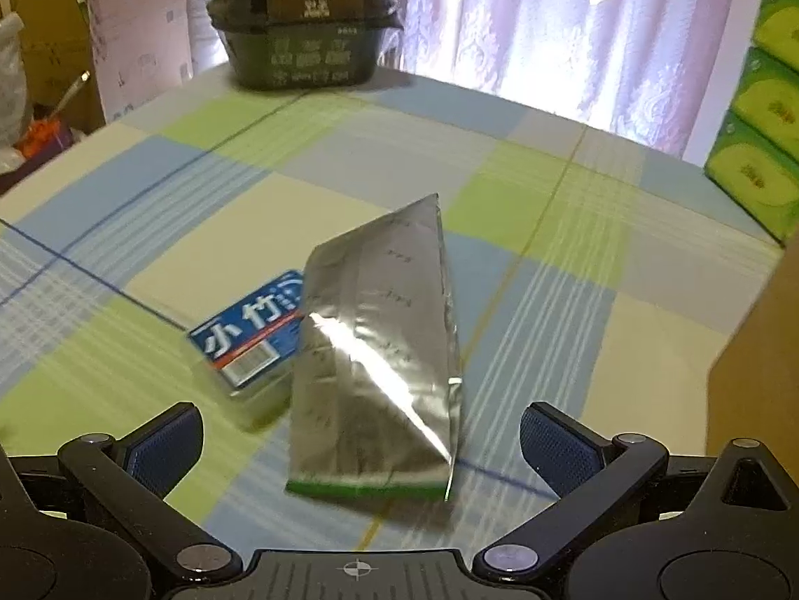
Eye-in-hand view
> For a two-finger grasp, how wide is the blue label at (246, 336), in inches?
2.2
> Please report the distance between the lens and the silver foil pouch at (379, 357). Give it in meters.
0.237
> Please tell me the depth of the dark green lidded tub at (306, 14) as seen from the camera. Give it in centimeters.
48.4
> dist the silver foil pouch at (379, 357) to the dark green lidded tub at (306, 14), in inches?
15.7
